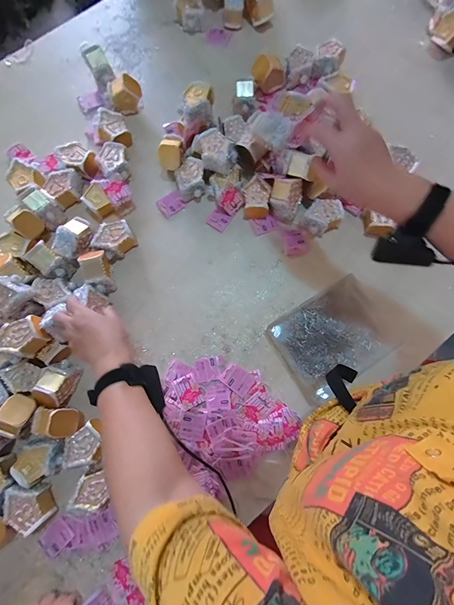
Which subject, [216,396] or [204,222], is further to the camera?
[204,222]

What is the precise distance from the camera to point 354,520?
0.679 ft

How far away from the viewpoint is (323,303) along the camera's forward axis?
0.619 m

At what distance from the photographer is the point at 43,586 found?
21.10 inches

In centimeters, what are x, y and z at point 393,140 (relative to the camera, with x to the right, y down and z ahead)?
(46.2, -44.9, 82.0)

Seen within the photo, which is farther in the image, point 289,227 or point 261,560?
point 289,227

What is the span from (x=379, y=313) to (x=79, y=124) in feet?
2.734

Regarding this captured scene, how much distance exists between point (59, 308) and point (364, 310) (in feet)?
1.953

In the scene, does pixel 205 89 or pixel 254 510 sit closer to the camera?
pixel 254 510

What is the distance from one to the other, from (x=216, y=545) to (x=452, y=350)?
57.41 inches

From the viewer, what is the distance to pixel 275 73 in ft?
2.220

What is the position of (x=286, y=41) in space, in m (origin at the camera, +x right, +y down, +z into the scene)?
(0.153, -0.679, 0.769)

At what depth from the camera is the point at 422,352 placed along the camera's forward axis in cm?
57.6

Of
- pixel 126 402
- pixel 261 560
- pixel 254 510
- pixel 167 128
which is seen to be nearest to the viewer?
pixel 261 560

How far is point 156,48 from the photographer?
757 mm

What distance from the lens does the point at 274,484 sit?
538 mm

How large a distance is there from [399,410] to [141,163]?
695 millimetres

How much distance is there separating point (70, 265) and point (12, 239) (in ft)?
0.400

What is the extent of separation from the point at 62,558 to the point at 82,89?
1019 mm

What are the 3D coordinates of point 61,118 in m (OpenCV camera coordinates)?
(-0.415, -0.461, 0.741)

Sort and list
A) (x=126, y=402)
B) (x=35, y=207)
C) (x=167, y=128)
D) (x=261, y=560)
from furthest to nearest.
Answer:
(x=167, y=128), (x=35, y=207), (x=126, y=402), (x=261, y=560)

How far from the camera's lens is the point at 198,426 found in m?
0.553

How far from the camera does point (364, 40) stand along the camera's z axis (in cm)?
76.7
